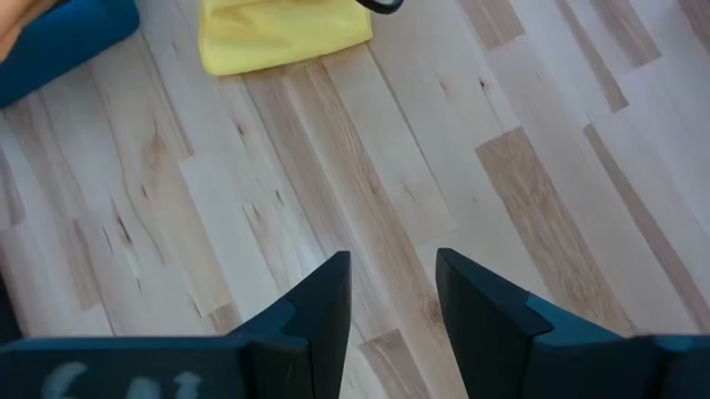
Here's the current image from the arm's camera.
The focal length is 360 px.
1. Where is the yellow towel at (260, 33) left-right relative to the gripper fingers, and how far? Answer in centimeters.
left by 10.3 centimeters
2. In the camera on the hand, the yellow towel at (260, 33) is how much up or down from the gripper center line? Answer in centimeters.
up by 9.1 centimeters
3. In the direction the fingers point, how far is the yellow towel at (260, 33) ahead of the jaws? Answer in centimeters.
27.2 centimeters
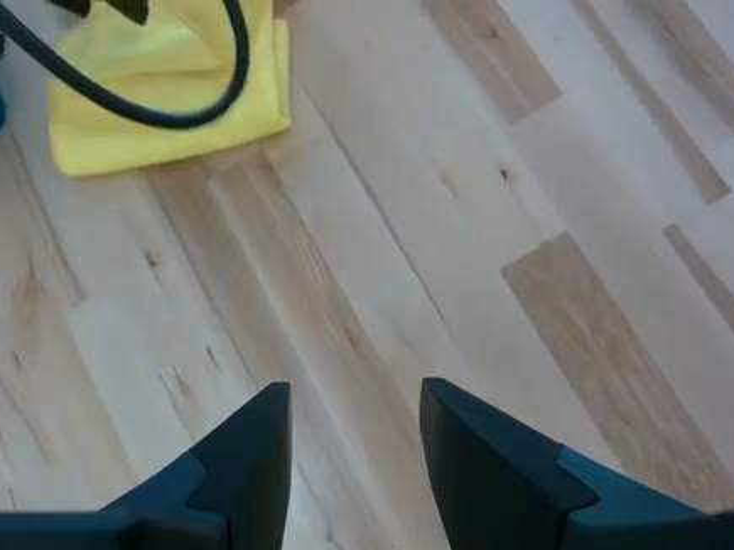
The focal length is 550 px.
4. Where is the yellow towel at (159, 61) left-right relative to the gripper fingers, and how far? Answer in centimeters.
left by 10.2 centimeters
5. In the camera on the hand, the yellow towel at (159, 61) is how much up or down from the gripper center line? Answer in centimeters.
up by 8.6 centimeters
6. In the direction the fingers point, how far is the yellow towel at (159, 61) ahead of the jaws? Answer in centimeters.
28.0 centimeters
